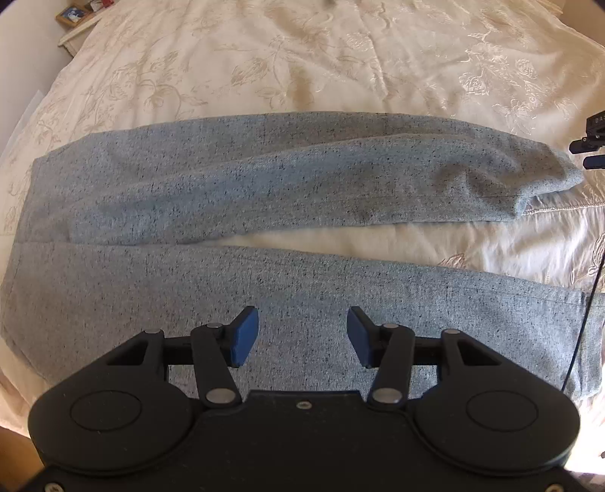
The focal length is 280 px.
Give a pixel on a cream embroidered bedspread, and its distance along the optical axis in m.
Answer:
(340, 56), 0.339 m

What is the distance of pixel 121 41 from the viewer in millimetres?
461

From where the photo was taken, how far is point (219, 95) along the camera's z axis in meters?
0.330

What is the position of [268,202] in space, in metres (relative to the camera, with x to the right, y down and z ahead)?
(-0.037, -0.045, 0.276)

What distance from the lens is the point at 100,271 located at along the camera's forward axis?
25.4cm

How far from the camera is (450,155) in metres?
0.275

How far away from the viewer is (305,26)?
373 mm

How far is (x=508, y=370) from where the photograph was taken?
0.060 meters

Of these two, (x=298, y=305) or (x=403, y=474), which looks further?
(x=298, y=305)

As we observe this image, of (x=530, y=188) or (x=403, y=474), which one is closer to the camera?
(x=403, y=474)

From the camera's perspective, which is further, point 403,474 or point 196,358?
point 196,358

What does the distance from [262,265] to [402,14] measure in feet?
1.745

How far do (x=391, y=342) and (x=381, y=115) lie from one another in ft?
0.941

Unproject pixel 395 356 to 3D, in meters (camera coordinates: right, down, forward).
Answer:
(0.028, 0.033, 0.079)

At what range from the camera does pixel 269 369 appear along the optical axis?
22.9cm

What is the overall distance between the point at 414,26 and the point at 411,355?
0.545m

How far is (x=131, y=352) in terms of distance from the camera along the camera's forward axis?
7.8 cm

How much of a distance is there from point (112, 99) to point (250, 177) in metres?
0.363

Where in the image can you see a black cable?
(585, 322)
